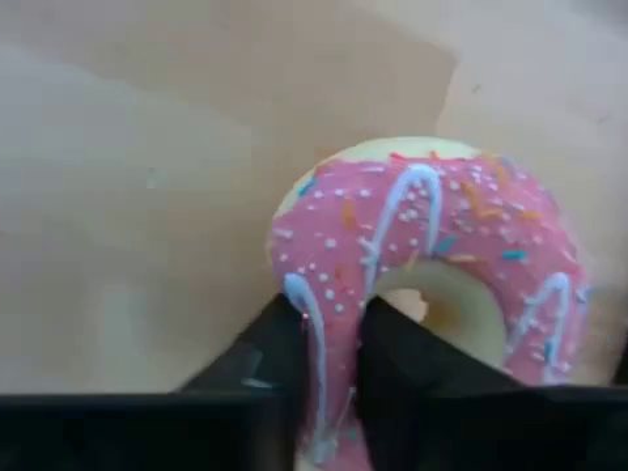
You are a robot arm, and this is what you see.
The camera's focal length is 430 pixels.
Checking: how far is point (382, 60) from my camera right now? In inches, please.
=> 4.9in
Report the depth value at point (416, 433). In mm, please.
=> 64mm
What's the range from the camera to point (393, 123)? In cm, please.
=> 12.9cm
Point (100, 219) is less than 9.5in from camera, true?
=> yes
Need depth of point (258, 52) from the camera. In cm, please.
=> 11.4cm
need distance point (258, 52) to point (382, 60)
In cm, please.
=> 3.7cm
